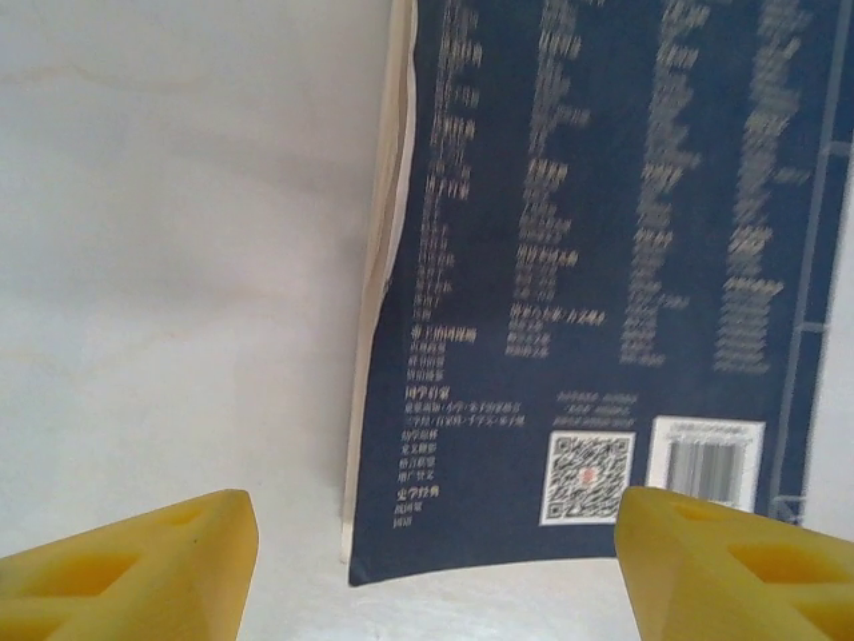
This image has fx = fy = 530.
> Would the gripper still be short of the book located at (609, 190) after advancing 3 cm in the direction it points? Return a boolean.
true
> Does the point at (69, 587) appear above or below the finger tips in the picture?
below
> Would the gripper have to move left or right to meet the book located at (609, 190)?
right
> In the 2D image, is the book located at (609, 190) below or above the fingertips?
above
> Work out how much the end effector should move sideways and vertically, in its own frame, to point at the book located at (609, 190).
right 4.4 cm and up 4.4 cm
